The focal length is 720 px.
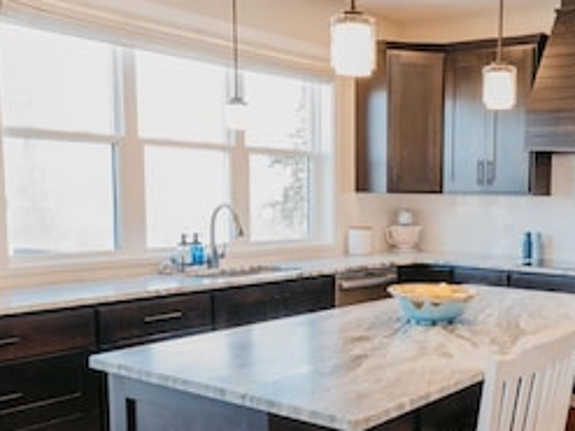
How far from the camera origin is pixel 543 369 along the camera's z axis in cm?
158

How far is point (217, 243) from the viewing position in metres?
4.59

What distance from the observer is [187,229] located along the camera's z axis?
4523 millimetres

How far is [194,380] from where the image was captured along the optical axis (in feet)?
5.99

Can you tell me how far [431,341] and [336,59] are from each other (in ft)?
2.98

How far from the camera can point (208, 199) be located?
4.62 metres

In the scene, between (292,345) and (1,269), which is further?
(1,269)

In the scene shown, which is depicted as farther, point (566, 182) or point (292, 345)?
point (566, 182)

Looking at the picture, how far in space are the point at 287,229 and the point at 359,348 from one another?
2968 millimetres

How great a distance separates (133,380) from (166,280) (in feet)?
6.17

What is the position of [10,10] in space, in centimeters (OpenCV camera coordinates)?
(-118, -90, 370)

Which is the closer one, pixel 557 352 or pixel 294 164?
pixel 557 352

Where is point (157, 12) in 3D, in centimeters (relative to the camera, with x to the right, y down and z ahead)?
(-64, -106, 421)

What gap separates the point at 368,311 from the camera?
9.21 feet

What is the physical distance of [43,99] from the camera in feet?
12.9

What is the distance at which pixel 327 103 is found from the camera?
5.23 m

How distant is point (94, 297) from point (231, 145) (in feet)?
5.32

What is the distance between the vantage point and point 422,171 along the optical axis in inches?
205

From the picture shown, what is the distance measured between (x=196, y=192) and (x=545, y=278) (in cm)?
218

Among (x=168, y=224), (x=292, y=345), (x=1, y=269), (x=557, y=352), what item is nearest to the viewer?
(x=557, y=352)

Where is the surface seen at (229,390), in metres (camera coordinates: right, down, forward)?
(-0.13, 0.41, 1.74)

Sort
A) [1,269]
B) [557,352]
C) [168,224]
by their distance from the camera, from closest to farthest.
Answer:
[557,352], [1,269], [168,224]

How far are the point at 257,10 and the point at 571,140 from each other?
2.09m
